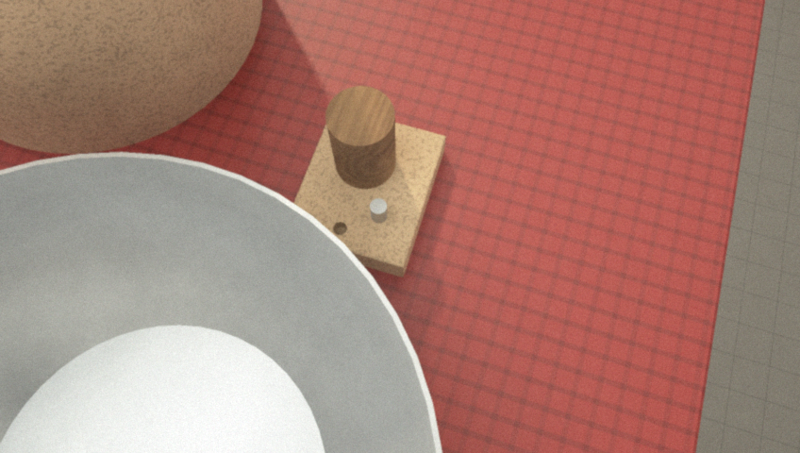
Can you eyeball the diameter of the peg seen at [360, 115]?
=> approximately 29 millimetres
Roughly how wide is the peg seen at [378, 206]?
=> approximately 7 millimetres
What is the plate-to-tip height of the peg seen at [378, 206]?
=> approximately 11 millimetres
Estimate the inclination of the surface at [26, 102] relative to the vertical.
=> approximately 8°
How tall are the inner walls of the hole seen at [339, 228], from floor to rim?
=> approximately 6 millimetres
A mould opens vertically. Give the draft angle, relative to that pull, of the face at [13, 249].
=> approximately 23°
